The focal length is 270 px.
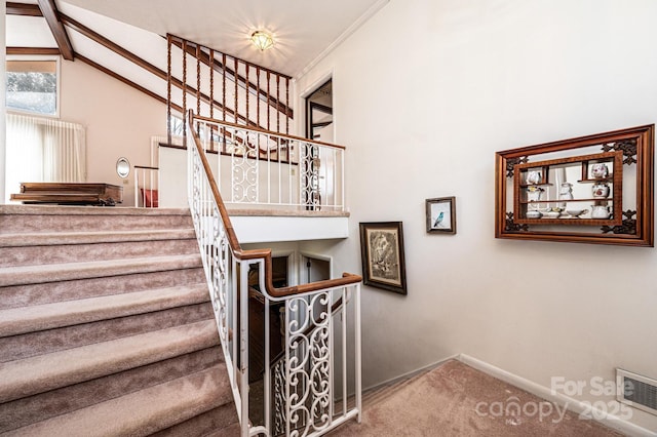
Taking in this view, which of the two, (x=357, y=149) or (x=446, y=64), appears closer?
(x=446, y=64)

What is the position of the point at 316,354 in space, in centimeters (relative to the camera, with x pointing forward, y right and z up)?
(312, -14, -157)

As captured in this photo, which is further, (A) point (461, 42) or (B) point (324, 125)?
(B) point (324, 125)

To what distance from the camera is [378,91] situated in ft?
9.58

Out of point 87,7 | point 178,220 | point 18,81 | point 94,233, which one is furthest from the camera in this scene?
point 18,81

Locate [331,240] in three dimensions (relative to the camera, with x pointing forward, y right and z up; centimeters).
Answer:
(374, 4, -31)

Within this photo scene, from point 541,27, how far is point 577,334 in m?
1.92

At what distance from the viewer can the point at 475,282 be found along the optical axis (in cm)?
206

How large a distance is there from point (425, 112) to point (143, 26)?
3729 mm

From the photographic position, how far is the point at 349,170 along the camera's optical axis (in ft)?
11.0

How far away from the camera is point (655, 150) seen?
4.37ft

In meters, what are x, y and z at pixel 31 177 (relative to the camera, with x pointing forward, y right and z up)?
(5.34, -5.88, 0.80)

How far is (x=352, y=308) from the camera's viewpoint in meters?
3.35

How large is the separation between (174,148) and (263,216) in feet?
5.52

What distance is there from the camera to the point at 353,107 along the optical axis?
10.8 ft

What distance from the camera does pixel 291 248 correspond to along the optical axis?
4543 mm

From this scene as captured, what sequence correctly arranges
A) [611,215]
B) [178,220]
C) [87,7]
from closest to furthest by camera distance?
[611,215] < [178,220] < [87,7]

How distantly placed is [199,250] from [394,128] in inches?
84.3

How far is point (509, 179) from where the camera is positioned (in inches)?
71.7

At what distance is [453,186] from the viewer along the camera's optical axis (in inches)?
86.0

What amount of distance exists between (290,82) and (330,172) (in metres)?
2.04

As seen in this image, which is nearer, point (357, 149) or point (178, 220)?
point (178, 220)

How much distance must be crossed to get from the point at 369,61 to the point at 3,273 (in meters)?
3.48
